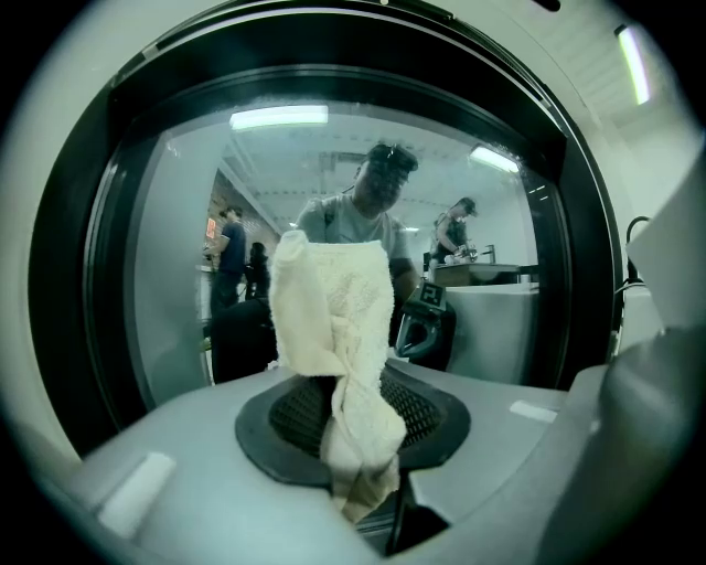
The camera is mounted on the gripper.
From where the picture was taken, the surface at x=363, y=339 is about 0.094m away.
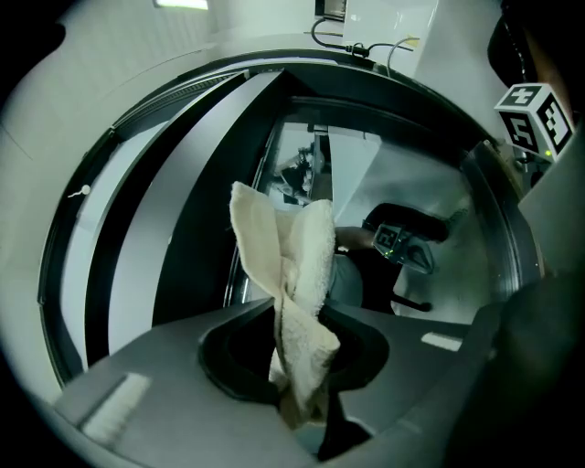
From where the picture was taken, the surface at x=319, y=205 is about 0.103m away.
